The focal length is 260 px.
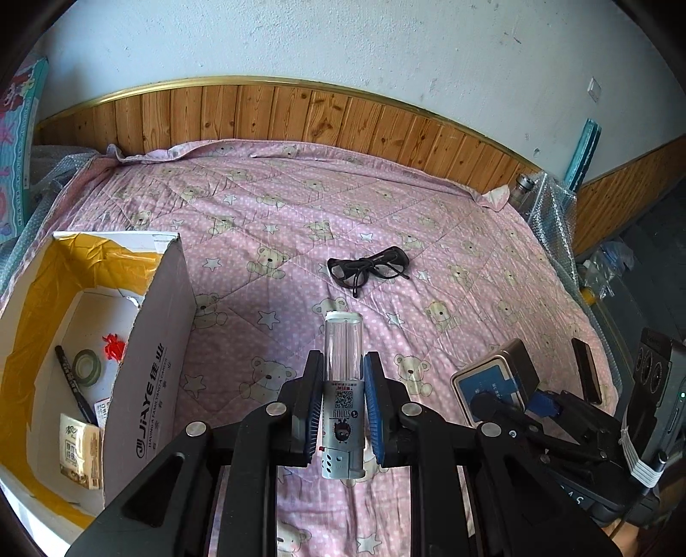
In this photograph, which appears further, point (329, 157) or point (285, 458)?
point (329, 157)

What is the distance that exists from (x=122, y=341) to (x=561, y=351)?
789mm

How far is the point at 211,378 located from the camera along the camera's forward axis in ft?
0.852

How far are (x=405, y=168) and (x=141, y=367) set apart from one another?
770 millimetres

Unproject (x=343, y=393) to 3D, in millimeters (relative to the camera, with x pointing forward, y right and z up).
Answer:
(111, 0, -46)

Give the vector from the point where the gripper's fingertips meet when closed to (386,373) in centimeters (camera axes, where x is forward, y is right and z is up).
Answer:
(18.7, 5.6, -6.9)

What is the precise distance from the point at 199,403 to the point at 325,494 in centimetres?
16.3

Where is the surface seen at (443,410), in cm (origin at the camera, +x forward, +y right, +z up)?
(29.8, 13.1, -15.4)

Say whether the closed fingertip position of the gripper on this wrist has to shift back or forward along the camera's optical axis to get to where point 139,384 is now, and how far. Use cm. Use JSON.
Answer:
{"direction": "forward", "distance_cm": 2.1}

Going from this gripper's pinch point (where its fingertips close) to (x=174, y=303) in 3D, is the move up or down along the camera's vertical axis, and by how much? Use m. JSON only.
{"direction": "up", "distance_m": 0.022}

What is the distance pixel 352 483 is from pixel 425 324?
251mm

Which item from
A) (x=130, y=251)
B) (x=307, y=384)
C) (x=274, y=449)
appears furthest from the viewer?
(x=130, y=251)

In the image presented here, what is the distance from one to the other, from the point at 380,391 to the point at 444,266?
0.455 meters

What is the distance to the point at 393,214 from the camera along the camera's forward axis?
57.6cm

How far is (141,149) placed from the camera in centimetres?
49.1

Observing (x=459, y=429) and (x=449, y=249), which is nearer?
(x=459, y=429)

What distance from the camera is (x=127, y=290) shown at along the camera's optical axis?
27.6 centimetres

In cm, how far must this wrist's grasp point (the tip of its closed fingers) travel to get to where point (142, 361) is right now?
16.2

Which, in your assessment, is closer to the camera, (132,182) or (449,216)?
(132,182)

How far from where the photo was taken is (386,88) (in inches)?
20.60

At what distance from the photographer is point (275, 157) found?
60.8 centimetres

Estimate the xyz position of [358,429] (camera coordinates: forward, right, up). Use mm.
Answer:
(103, 7, -60)

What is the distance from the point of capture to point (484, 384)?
0.477 ft

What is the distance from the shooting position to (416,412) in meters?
0.076

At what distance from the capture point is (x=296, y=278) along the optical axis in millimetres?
388

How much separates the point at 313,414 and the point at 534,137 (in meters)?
1.060

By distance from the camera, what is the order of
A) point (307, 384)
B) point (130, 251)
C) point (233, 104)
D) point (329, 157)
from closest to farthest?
point (307, 384) < point (130, 251) < point (233, 104) < point (329, 157)
